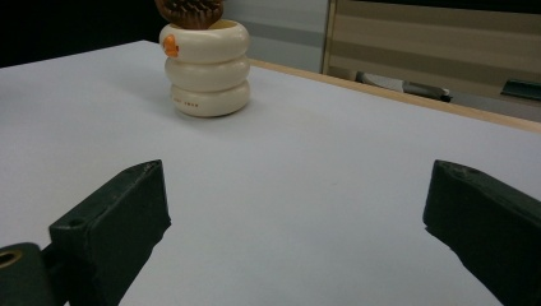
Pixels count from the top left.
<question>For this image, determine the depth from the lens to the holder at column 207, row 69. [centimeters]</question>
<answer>31</answer>
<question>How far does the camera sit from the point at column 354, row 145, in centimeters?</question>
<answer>30</answer>
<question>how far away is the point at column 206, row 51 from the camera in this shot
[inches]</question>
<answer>12</answer>
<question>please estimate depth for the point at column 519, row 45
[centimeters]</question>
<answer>104</answer>
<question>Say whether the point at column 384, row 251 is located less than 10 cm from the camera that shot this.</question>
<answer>no</answer>
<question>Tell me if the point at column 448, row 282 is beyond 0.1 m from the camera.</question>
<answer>yes</answer>
